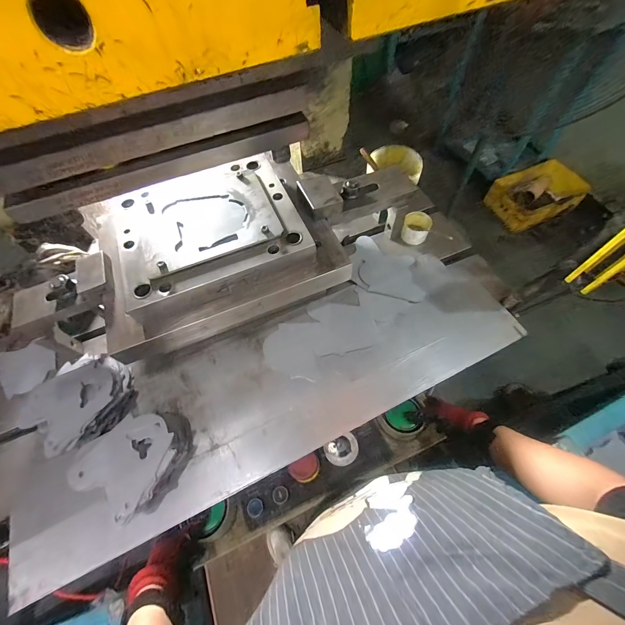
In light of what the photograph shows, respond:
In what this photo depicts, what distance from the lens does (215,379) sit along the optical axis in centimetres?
60.6

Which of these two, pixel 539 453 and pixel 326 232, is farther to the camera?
pixel 326 232

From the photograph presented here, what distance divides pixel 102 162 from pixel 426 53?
2.148 meters

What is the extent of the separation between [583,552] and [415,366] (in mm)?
423

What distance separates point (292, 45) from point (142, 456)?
570 mm

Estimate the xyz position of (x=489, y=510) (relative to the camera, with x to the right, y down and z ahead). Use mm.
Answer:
(142, 159, 242)

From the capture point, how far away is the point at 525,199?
5.541 feet

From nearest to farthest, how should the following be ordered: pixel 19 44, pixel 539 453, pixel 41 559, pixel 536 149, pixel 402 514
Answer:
pixel 19 44 → pixel 402 514 → pixel 539 453 → pixel 41 559 → pixel 536 149

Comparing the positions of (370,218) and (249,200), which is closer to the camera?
(249,200)

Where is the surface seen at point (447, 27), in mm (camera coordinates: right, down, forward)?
(714, -1508, 1594)

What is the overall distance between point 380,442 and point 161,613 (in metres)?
0.420

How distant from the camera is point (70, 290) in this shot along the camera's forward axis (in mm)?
548

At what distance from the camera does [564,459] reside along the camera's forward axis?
15.56 inches

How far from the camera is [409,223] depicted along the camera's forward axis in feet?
2.535

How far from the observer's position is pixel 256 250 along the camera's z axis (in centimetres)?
51.3

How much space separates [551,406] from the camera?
1.333 m

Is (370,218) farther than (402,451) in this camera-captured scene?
Yes

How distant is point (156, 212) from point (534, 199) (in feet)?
6.658

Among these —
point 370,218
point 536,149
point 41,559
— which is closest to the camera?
point 41,559

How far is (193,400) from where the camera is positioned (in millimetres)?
587

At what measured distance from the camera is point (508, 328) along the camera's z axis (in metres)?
0.641

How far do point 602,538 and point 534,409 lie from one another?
147.4 centimetres

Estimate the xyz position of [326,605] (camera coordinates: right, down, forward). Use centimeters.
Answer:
(1.0, 21.6, 22.2)
